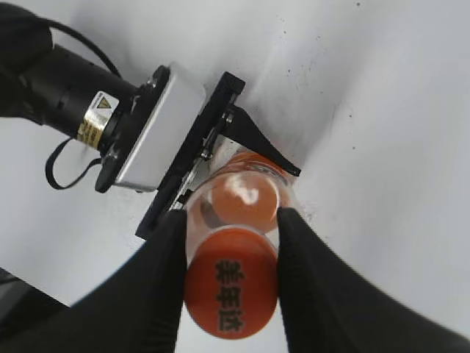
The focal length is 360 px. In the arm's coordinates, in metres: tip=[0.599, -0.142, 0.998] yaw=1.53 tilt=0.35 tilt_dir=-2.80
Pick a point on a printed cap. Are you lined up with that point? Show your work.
Printed cap: pixel (231, 290)
Going straight down, the gripper lands at: (233, 238)
Error right in the picture ≈ 0.001 m
Error up in the picture ≈ -0.010 m
Picture right, in the arm's axes = (cos(yaw), sin(yaw)) = (cos(1.53), sin(1.53)) = (0.041, 0.999)
Picture up, in the arm's axes = (-sin(yaw), cos(yaw)) = (-0.999, 0.041)
Move = error right × picture right + error up × picture up = 0.001 × (0.041, 0.999) + (-0.010) × (-0.999, 0.041) = (0.010, 0.001) m
Goal = tip + move = (0.599, -0.142) + (0.010, 0.001) = (0.609, -0.141) m
Length of the move = √(0.010² + 0.001²) = 0.010 m
Lined up (within 0.02 m)? 0.010 < 0.02, so yes
